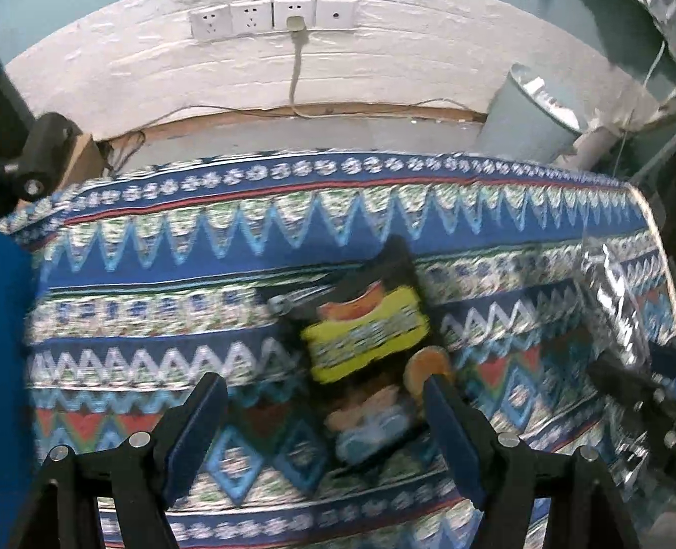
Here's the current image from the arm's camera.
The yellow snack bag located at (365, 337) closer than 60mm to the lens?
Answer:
No
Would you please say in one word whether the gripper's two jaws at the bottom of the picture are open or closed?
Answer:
Open
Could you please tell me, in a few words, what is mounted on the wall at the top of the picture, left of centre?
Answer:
A row of power sockets
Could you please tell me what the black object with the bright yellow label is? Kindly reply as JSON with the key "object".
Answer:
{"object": "snack bag"}
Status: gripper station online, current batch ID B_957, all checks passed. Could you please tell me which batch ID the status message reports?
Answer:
The reported batch ID is B_957.
